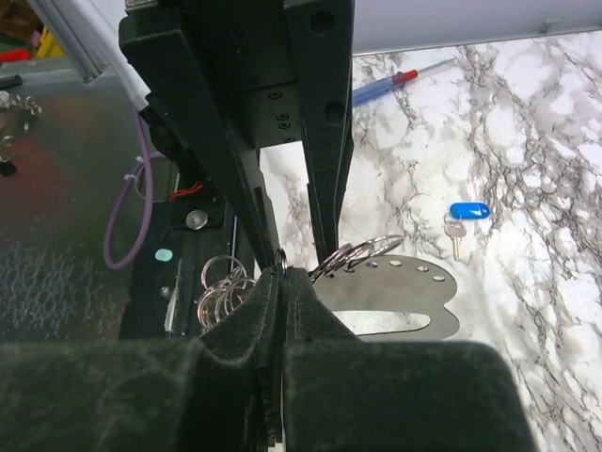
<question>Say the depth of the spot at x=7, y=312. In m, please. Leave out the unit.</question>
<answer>0.454</answer>
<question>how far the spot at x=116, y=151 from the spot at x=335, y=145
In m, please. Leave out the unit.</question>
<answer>0.540</answer>
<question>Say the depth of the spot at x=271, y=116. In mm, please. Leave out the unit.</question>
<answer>173</answer>
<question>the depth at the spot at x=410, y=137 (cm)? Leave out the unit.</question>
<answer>52.8</answer>
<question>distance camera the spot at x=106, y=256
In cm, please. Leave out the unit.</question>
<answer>45.5</answer>
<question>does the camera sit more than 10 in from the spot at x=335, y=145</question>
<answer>No.</answer>
